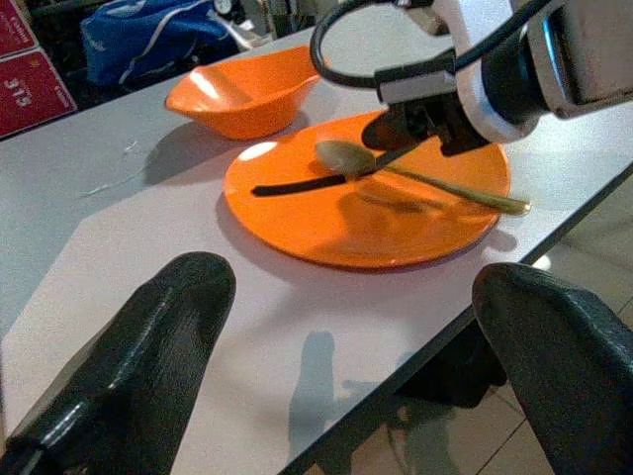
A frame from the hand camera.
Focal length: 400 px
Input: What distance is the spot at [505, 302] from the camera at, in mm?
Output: 89mm
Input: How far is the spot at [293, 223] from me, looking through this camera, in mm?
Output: 301mm
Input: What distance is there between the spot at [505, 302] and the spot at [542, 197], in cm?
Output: 23.5cm
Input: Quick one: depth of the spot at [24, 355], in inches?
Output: 9.8in
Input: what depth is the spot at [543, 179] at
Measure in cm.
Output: 30.4cm
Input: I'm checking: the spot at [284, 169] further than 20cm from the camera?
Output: yep
